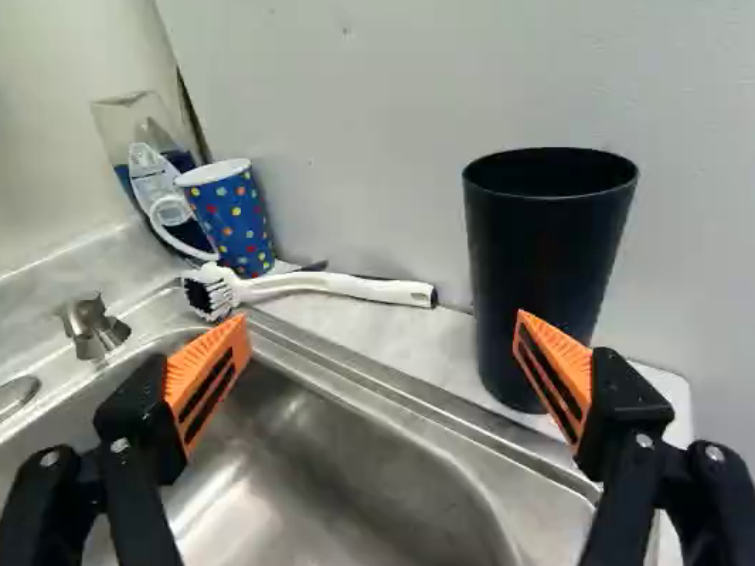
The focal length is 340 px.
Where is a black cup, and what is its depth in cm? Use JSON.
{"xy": [543, 248], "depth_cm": 16.7}
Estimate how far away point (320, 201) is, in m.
0.389
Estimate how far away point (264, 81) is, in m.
0.353
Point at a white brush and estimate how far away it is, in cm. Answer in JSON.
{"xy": [339, 287], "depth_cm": 38.0}
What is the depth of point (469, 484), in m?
0.211
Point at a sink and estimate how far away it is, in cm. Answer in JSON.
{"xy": [325, 488], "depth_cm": 36.7}
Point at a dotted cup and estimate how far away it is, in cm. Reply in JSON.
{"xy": [227, 218], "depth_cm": 39.6}
